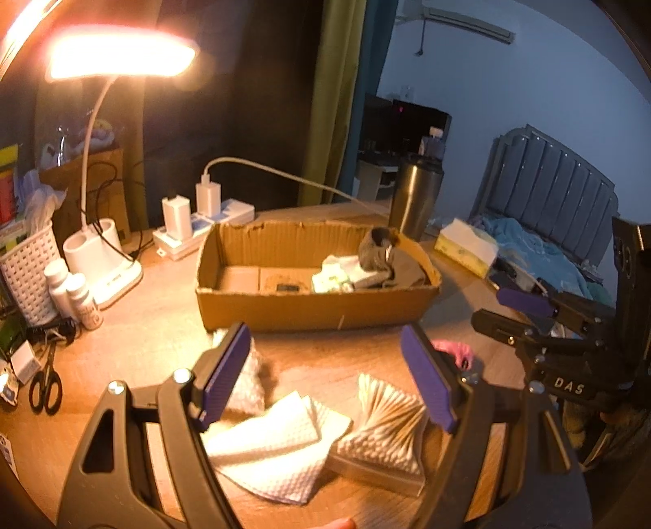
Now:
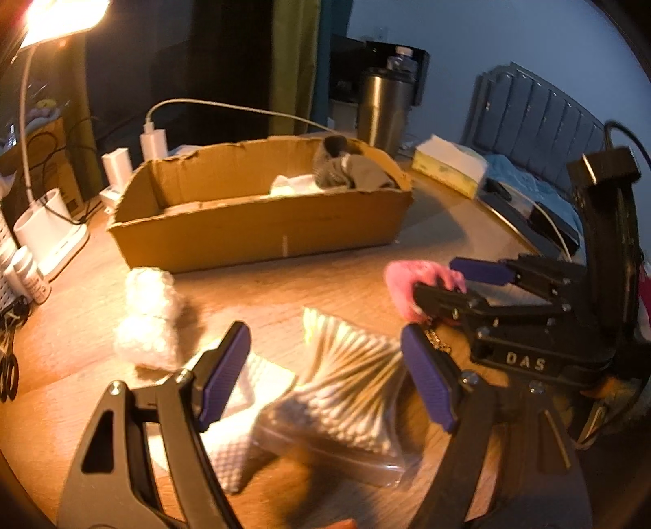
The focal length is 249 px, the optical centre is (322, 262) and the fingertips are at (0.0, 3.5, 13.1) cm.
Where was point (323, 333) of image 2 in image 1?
[375, 391]
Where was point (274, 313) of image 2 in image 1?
[332, 374]
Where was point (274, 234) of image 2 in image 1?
[333, 313]
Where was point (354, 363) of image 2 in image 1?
[396, 412]
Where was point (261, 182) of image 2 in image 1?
[314, 257]
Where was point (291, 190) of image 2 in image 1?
[341, 270]
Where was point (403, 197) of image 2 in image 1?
[433, 291]
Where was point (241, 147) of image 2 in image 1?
[302, 227]
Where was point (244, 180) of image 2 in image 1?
[300, 254]
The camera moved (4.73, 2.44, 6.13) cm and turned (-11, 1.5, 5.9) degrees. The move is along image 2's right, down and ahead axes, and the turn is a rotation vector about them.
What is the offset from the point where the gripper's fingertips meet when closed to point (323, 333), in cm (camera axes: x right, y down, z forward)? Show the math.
In image 1: (375, 391)
Lens distortion: too large to triangulate
Depth by eye ≈ 14.0 cm
Right of the camera = (x − centre x) × depth ÷ focal length = (323 − 322) × 14.0 ÷ 249 = 0.1 cm
Down from the camera = (y − centre y) × depth ÷ focal length = (333 − 262) × 14.0 ÷ 249 = 4.0 cm
From the fingertips = (right, down, depth) − fingertips = (0.1, 4.0, 14.0) − (0.0, 3.5, 13.1) = (0.1, 0.5, 0.9) cm
Between the fingers? maybe
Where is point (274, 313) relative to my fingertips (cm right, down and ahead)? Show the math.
In image 1: (332, 374)
Lens distortion: small
With the camera's turn undone = (332, 374) rotated by (11, -1.5, -5.9) degrees = (333, 319)
Parallax in x = 333 − 274 = 59 px
Pixels from centre = 333 − 322 = 11 px
Depth = (focal length × move right − pixels from centre × move ahead) ÷ parallax = (249 × 4.73 − 11 × 6.13) ÷ 59 = (1177.77 − 67.43) ÷ 59 = 1110.34 ÷ 59 = 18.8 cm
Right of the camera ≈ -3.7 cm
Down from the camera ≈ 4.0 cm
From the fingertips = (right, down, depth) − fingertips = (-3.7, 4.0, 18.8) − (0.0, 3.5, 13.1) = (-3.7, 0.5, 5.7) cm
Between the fingers? no
